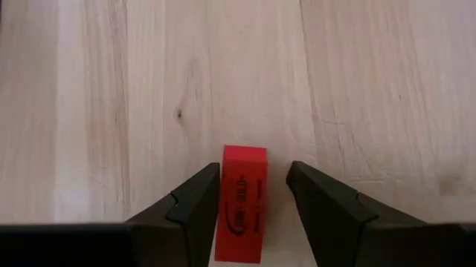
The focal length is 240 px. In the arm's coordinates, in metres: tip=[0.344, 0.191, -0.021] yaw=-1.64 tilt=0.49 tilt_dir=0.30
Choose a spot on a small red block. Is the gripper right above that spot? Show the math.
Small red block: at (243, 200)
Spot straight below the gripper: (260, 172)
Gap right in the image ≈ -0.004 m
Gap up in the image ≈ -0.008 m
Image right, in the arm's axes = (cos(yaw), sin(yaw)) = (cos(-1.64), sin(-1.64)) = (-0.069, -0.998)
Image up, in the arm's axes = (-sin(yaw), cos(yaw)) = (0.998, -0.069)
Move = gap right × image right + gap up × image up = -0.004 × (-0.069, -0.998) + (-0.008) × (0.998, -0.069) = (-0.008, 0.005) m
New position = tip + move = (0.344, 0.191) + (-0.008, 0.005) = (0.336, 0.196) m
Length of the move = √((-0.008)² + 0.005²) = 0.009 m
Lined up (within 0.02 m)? 0.009 < 0.02, so yes
